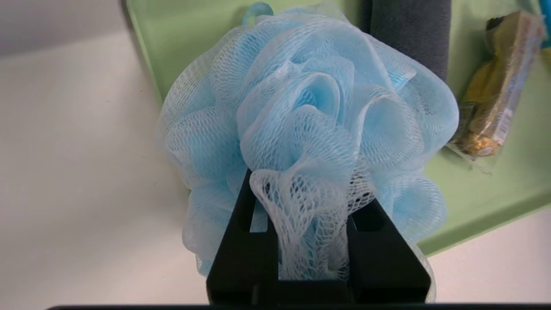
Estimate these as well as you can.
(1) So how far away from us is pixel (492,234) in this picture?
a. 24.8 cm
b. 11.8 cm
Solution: a
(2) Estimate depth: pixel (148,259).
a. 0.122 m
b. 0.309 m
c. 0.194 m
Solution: c
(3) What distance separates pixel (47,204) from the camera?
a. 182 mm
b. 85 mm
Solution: a
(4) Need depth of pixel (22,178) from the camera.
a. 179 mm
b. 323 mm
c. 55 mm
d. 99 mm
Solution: a
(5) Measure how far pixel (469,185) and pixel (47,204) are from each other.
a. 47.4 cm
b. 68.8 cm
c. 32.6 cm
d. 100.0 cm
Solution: c
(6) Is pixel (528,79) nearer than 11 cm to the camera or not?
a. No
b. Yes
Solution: a
